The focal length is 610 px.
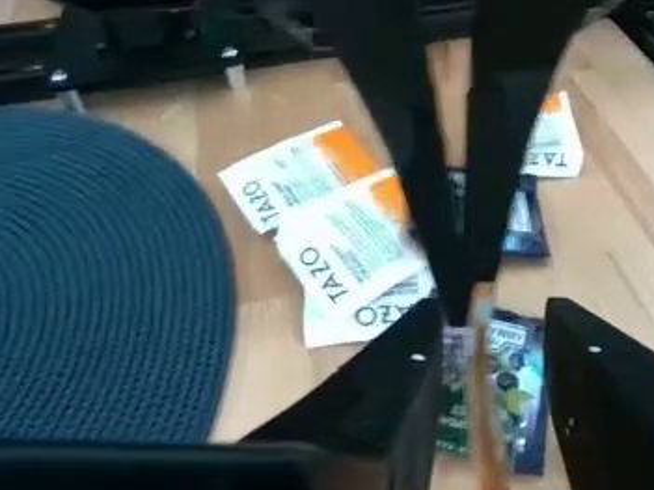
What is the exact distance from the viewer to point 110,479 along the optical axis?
3.8 centimetres

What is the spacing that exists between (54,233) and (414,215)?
0.921ft

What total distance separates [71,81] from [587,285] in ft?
1.132

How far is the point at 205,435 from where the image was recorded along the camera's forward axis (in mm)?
267

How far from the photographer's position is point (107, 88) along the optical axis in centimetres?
42.9

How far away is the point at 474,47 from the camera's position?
4.18 inches

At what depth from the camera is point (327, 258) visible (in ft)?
1.028

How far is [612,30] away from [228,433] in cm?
40.0

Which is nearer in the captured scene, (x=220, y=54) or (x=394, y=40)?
(x=394, y=40)

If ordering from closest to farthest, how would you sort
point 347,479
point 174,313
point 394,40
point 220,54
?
point 347,479 < point 394,40 < point 174,313 < point 220,54

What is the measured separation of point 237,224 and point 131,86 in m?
0.152

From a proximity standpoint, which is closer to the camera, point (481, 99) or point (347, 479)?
point (347, 479)

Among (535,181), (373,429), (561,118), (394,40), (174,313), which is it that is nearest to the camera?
(373,429)

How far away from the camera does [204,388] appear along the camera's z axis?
0.923ft

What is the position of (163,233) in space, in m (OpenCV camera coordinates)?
(-0.085, -0.006, 0.343)

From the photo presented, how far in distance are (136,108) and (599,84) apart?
0.315 meters

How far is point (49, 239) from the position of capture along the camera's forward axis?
1.150 ft

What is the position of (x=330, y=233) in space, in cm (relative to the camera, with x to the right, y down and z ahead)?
(0.3, -0.6, 32.4)

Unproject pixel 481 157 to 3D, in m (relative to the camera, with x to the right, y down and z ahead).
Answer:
(0.030, -0.017, 0.114)

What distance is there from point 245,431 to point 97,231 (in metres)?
0.147

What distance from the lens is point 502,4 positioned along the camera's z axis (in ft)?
0.326

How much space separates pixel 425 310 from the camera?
0.096 m

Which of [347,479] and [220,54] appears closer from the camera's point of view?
[347,479]
